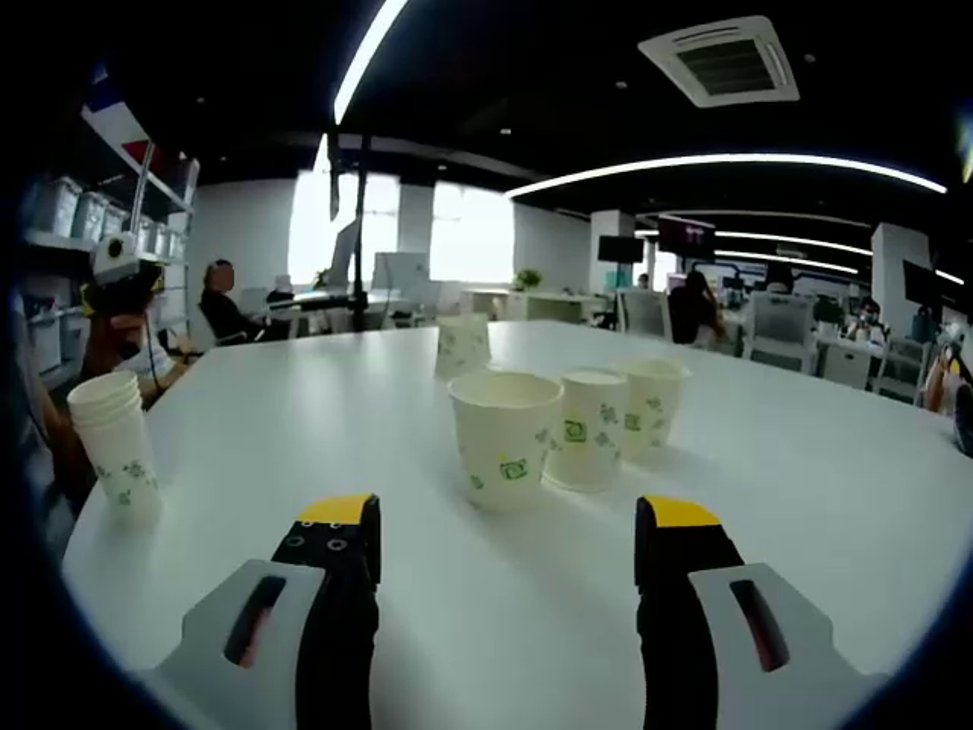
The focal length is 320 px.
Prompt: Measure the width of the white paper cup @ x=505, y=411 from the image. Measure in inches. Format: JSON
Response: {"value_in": 2}

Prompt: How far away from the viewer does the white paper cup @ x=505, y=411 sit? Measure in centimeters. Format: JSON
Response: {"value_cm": 17}

